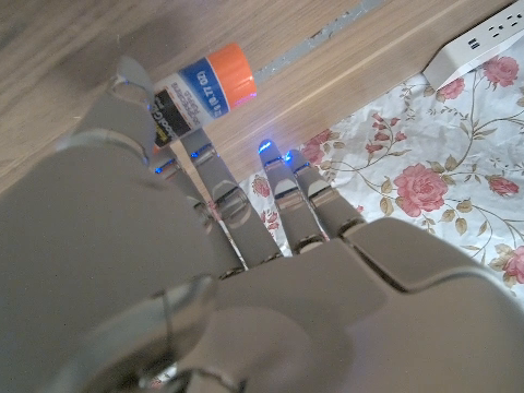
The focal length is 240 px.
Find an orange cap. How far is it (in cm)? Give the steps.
Pixel: (227, 59)
Edges: (220, 81), (249, 68)
Size in pixels = √((249 − 220)² + (81 − 68)²) = 32 px
True size ≈ 1.6 cm
Distance = focal length × true size / size in pixels = 240 × 1.6 / 32 = 12.0 cm
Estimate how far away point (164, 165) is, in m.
0.13
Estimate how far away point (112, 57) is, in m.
0.15
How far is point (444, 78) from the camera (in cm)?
42.1
